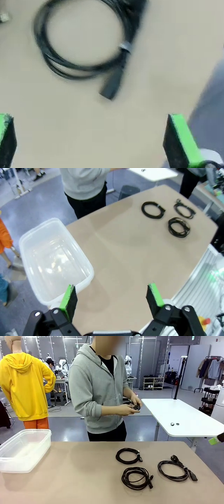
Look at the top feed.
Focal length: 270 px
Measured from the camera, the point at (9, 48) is 40.8 cm away.
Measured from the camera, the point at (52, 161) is 39.9 cm away.
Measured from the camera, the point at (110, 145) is 40.7 cm away.
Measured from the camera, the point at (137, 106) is 41.4 cm away.
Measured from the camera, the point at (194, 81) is 42.3 cm away.
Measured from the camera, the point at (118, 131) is 40.9 cm away.
